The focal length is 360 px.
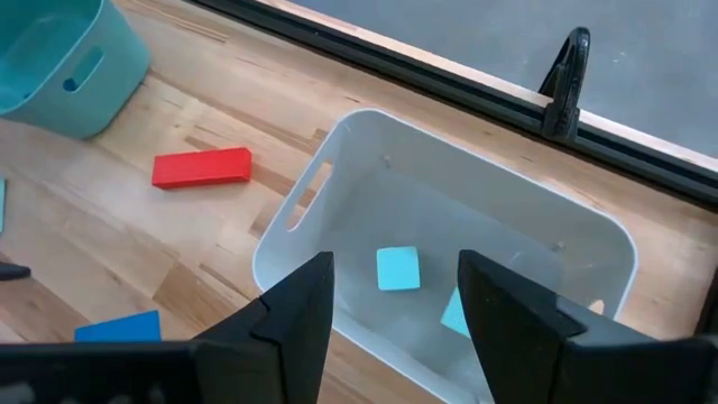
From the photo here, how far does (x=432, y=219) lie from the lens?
0.298 metres

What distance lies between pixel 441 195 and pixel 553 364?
0.801ft

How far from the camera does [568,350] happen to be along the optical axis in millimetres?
58

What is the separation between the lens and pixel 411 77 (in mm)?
329

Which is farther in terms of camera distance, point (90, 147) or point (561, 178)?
point (90, 147)

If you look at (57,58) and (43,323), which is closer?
(43,323)

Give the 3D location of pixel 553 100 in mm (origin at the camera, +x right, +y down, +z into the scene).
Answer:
(148, -81, 287)

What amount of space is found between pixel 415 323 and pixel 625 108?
1283 millimetres

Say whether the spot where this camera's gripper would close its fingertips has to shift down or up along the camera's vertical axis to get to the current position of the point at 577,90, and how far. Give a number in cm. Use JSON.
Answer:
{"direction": "up", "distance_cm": 10.2}

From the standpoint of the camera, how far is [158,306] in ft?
1.025

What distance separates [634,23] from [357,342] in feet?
5.197

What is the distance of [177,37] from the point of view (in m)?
0.397

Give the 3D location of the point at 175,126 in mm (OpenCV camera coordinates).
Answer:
(-192, -77, 364)

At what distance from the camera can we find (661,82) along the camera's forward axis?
119.4cm

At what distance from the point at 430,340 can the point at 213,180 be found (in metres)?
0.231

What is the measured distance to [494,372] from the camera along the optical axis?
8.3cm

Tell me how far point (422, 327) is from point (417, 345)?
14mm

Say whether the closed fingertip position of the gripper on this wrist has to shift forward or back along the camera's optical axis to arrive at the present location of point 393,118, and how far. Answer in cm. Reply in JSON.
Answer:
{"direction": "forward", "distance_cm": 13.0}

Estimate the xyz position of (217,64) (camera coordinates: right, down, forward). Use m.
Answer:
(-0.156, -0.145, 0.379)

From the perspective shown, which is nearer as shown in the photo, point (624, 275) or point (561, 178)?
point (624, 275)

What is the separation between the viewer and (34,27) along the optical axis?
0.422 metres

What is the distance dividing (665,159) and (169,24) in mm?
496

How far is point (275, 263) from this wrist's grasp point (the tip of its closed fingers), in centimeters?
16.0

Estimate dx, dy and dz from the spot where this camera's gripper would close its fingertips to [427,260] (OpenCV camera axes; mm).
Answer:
(39, 28, 181)

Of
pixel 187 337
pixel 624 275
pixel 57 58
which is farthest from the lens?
pixel 57 58

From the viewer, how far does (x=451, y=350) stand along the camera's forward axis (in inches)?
10.60

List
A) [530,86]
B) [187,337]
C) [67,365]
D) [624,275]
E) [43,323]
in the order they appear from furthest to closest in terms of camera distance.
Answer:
[530,86]
[43,323]
[187,337]
[624,275]
[67,365]
